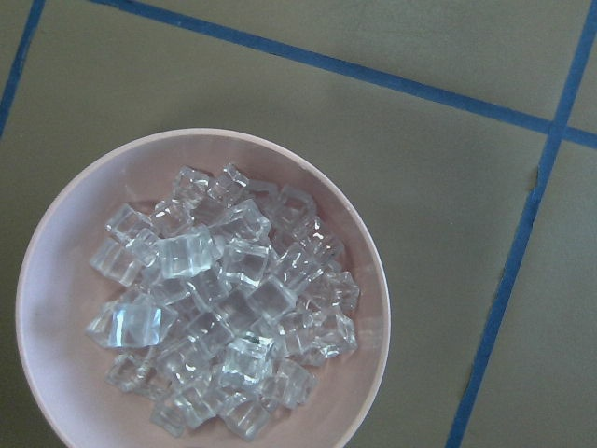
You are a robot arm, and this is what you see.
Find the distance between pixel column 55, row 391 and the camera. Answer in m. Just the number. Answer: 0.247
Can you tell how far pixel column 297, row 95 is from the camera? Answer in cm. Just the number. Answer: 32.2
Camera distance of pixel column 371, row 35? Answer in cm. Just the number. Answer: 31.9
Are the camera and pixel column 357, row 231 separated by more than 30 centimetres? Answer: no
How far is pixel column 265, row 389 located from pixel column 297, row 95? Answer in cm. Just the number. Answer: 20.7
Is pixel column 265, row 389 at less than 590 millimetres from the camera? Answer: yes
